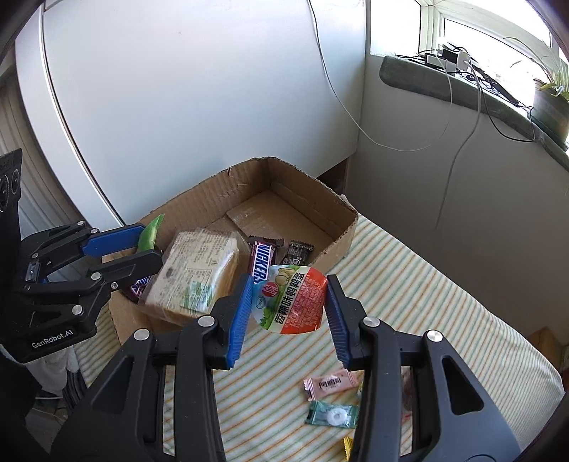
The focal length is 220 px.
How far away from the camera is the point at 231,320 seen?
0.078 metres

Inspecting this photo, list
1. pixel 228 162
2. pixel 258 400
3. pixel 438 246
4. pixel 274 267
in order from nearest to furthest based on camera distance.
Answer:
1. pixel 274 267
2. pixel 258 400
3. pixel 228 162
4. pixel 438 246

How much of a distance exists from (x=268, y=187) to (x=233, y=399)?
278mm

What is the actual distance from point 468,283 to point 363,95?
2.073 feet

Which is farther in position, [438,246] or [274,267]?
[438,246]

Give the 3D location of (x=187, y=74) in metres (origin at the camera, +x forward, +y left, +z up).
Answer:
(0.213, 0.126, 0.193)

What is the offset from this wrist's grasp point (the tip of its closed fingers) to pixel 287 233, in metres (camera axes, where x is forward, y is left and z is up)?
(0.142, -0.001, 0.025)

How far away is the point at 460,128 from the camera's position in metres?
0.333

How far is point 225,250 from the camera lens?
209 mm

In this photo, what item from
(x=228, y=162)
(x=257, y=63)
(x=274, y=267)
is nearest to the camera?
(x=274, y=267)

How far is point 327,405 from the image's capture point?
0.460ft

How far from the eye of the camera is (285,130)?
0.393 metres

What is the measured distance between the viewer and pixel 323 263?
0.192 m

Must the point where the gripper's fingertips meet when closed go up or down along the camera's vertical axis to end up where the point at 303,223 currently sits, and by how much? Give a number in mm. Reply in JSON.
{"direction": "up", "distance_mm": 37}

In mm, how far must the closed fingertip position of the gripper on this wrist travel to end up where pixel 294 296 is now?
24

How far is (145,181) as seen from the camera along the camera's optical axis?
0.839ft

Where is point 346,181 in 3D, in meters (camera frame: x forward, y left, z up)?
(0.721, -0.206, 0.146)

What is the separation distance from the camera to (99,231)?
5.00 inches

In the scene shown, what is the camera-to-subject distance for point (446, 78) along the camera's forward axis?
0.292m

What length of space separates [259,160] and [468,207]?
1.662 ft

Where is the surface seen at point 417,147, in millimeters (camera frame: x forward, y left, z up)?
(451, -328, 190)

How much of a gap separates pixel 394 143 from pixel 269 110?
1.159 ft

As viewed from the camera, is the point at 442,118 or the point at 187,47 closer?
the point at 187,47

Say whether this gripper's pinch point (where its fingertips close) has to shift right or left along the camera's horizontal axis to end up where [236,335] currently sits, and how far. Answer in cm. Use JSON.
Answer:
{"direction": "left", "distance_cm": 2.0}

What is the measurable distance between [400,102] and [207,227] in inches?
19.98

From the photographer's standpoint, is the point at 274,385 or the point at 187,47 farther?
the point at 187,47

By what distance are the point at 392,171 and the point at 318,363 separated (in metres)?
0.542
